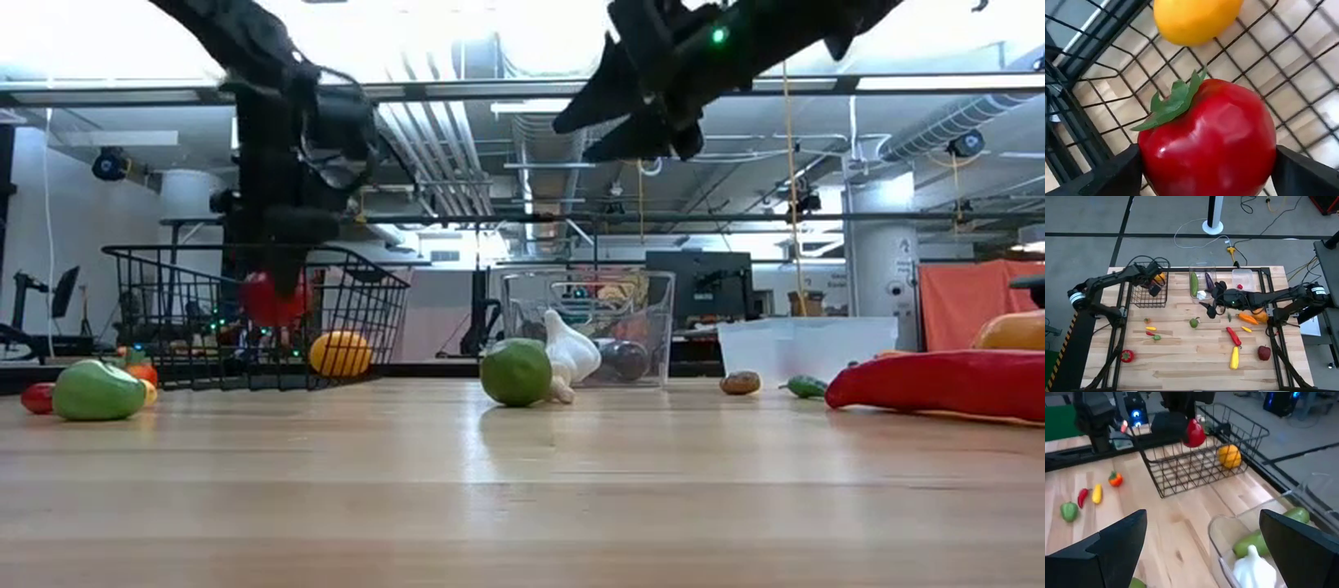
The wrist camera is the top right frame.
**For alignment with the tomato at [1207, 148], how should the TCP move across and up or down in its own frame (inches)? Just the number. Positive means right and up.**
(-0.1, +0.6)

**From this vantage point, how far off is the tomato at [1207, 148] (inches)? Just the number.**
3.3

